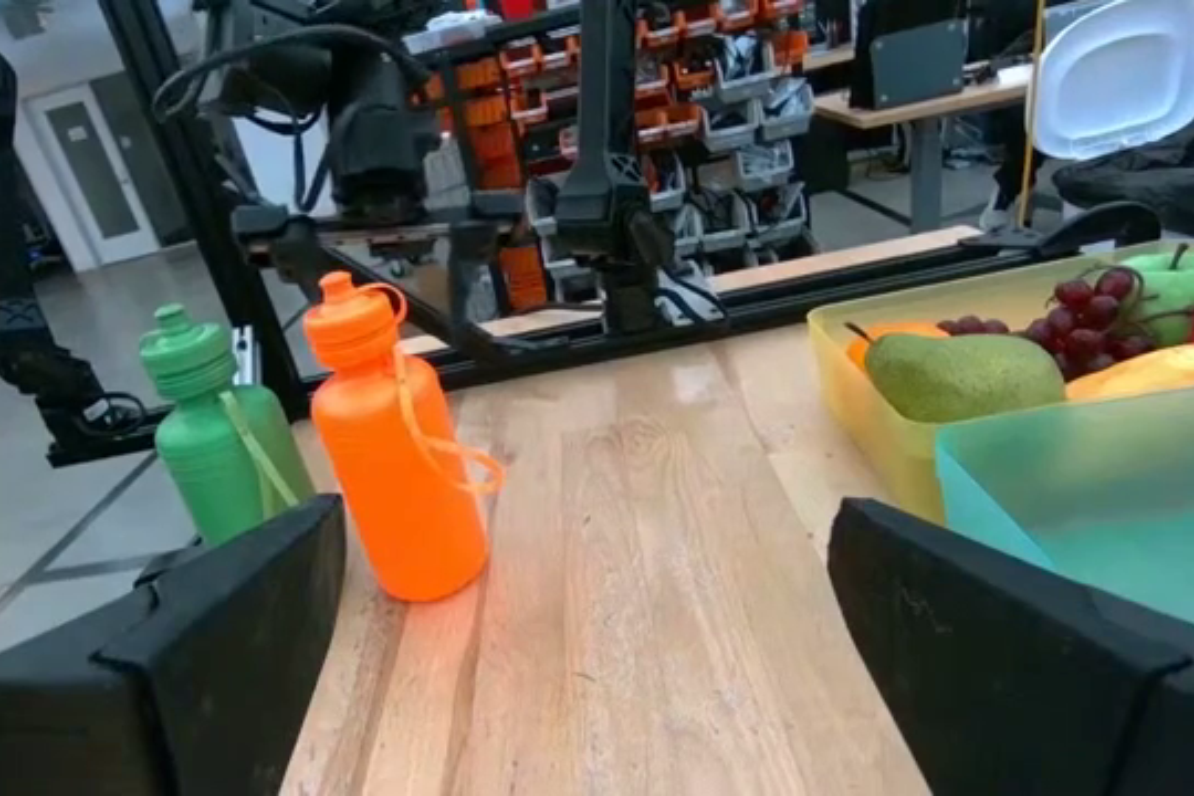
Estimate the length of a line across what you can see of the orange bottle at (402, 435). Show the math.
True span ≈ 19.5 cm
Edge pixels: (338, 273), (463, 585)
Span in the image = √((463 - 338)² + (585 - 273)²) = 336 px
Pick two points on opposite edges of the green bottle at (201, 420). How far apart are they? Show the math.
True span ≈ 6.6 cm
Edge pixels: (156, 444), (264, 388)
Span in the image = √((264 - 156)² + (444 - 388)²) = 122 px
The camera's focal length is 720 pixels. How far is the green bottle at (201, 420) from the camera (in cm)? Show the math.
Distance from the camera = focal length × true span / span in the image = 720 × 6.6 / 122 = 39.0 cm
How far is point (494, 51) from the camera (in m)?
2.156
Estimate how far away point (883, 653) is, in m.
0.091
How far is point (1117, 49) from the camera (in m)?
1.675
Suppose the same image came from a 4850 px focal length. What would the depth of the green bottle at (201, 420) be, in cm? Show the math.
Distance from the camera = focal length × true span / span in the image = 4850 × 6.6 / 122 = 262.4 cm
